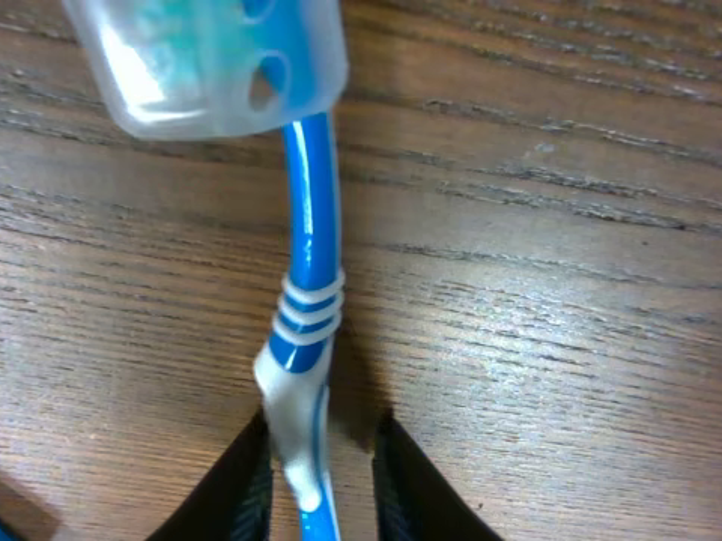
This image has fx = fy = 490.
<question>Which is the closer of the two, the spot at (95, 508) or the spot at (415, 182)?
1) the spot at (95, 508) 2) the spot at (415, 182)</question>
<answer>2</answer>
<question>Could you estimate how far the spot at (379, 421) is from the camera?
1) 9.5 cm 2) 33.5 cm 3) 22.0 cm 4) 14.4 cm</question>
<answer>1</answer>
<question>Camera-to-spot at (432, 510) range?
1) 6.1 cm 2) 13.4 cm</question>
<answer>1</answer>
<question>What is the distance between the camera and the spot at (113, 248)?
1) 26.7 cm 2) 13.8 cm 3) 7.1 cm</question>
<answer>3</answer>
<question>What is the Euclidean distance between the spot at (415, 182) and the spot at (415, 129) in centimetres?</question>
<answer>0.8 cm</answer>
